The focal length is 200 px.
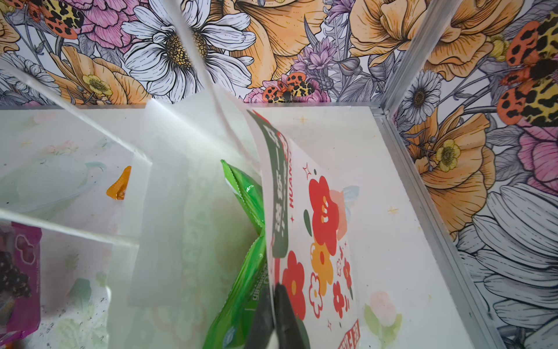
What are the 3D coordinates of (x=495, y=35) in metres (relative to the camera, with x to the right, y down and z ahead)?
(0.384, -0.238, 0.340)

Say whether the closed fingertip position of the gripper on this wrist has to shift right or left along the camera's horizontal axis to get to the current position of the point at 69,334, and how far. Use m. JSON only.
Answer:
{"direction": "left", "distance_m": 0.303}

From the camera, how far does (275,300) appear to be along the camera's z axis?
81mm

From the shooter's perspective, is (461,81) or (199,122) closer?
(199,122)

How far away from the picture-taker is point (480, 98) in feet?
1.197

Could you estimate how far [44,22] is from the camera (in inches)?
17.03

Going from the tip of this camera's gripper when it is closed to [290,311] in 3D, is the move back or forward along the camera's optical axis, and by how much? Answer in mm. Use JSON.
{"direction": "back", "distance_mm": 21}

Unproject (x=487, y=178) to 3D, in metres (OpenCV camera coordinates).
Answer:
(0.390, -0.007, 0.356)

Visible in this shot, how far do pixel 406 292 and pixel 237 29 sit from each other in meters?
0.608

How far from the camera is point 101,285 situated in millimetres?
322

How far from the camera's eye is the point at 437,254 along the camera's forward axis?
368mm

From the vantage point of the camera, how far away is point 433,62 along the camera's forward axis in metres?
0.465

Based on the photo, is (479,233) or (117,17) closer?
(479,233)

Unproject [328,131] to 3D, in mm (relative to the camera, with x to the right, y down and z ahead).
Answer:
(149, -128, 530)

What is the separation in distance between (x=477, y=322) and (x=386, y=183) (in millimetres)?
263

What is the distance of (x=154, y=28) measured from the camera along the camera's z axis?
1.475ft

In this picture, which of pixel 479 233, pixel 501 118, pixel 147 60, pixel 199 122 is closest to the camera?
pixel 199 122

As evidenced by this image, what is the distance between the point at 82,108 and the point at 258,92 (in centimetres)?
51.7

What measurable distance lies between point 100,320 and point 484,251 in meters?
0.667

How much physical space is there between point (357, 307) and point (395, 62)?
57.0cm

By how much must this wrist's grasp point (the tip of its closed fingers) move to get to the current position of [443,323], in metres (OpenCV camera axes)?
(0.270, 0.158, 0.215)

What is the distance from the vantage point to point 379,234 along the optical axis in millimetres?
386

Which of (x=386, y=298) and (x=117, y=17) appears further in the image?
(x=117, y=17)

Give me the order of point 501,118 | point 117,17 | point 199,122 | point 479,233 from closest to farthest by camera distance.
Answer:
point 199,122 < point 501,118 < point 479,233 < point 117,17

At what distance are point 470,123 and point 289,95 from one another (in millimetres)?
424

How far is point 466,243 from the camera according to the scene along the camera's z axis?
1.294 feet

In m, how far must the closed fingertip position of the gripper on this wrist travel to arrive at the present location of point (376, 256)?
0.338
